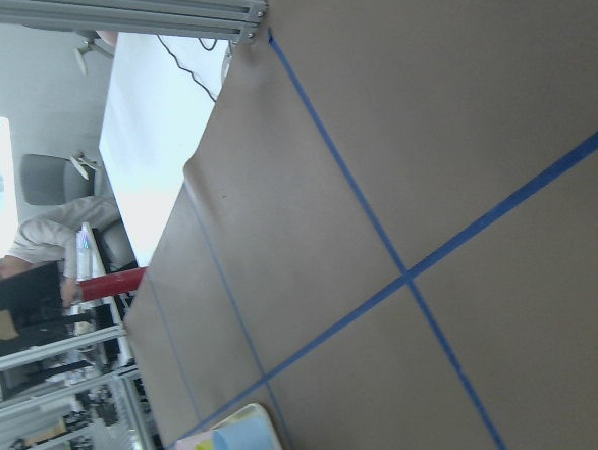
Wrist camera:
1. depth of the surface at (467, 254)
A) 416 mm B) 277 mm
A) 416 mm
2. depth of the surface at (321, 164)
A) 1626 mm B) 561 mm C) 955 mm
B) 561 mm
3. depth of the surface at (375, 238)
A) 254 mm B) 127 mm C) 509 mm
C) 509 mm
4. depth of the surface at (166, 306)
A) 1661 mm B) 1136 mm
B) 1136 mm
